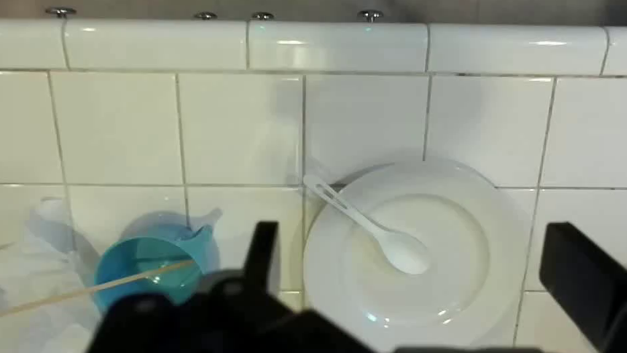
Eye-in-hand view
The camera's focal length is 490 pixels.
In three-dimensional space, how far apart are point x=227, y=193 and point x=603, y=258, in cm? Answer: 37.1 cm.
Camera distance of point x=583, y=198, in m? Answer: 0.465 m.
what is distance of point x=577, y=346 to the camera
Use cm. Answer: 50.7 cm.
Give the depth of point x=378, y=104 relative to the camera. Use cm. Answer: 44.0 cm.
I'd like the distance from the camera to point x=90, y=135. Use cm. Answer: 44.9 cm.
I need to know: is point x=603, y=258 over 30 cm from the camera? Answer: No.
